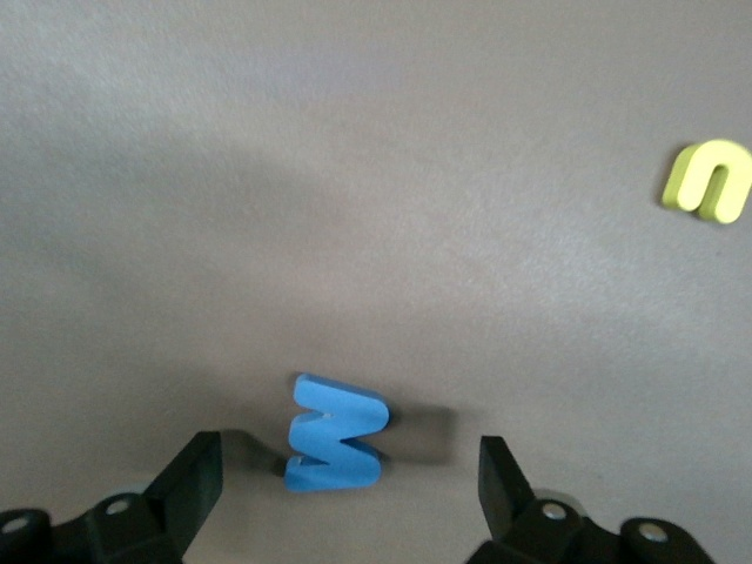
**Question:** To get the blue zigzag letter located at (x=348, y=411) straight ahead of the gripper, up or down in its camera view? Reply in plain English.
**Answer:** In this camera frame, the fingers aim at the blue zigzag letter located at (x=348, y=411) once they move up.

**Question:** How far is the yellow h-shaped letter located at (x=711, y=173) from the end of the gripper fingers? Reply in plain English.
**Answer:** The distance from the fingertips to the yellow h-shaped letter located at (x=711, y=173) is 158 mm.

